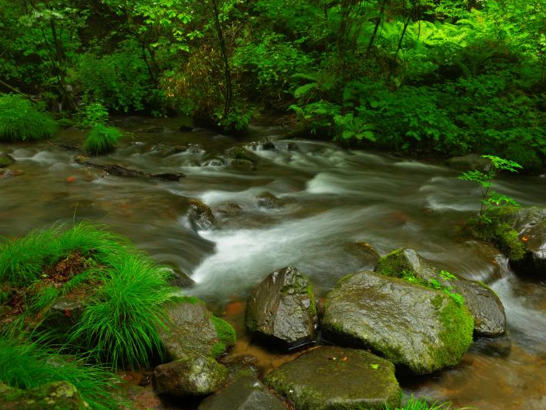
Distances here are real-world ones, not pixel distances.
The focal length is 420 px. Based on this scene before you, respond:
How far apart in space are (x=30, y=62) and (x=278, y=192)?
1239 centimetres

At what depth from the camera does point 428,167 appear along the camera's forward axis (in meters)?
9.79

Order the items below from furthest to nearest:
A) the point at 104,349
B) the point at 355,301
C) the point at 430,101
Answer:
the point at 430,101, the point at 355,301, the point at 104,349

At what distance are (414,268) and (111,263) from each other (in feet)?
9.74

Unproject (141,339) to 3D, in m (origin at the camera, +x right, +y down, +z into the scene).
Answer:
(-1.02, 1.04, 3.28)

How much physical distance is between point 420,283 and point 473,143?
723 centimetres

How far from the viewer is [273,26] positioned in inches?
581

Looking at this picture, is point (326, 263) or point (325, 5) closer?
point (326, 263)

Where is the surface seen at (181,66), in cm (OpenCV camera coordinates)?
(-251, -378, 1157)

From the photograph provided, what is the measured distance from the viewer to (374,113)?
10.8 meters

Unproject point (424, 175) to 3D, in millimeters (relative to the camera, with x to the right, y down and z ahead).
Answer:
(3365, -657, 9240)

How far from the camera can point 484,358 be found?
12.1 ft

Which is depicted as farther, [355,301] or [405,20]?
[405,20]

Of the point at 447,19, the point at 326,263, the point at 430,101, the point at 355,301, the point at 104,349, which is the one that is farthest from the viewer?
the point at 447,19

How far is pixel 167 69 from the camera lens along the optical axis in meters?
14.0

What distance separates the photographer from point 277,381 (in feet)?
10.1

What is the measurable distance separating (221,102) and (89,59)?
541cm

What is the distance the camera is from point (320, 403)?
9.27ft

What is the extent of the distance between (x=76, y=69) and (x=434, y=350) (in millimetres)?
14781

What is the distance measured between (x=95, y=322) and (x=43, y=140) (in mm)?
8801

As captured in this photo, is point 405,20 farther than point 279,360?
Yes

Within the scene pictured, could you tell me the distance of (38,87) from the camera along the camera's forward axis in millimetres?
15082

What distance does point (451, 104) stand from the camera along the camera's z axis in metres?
10.9
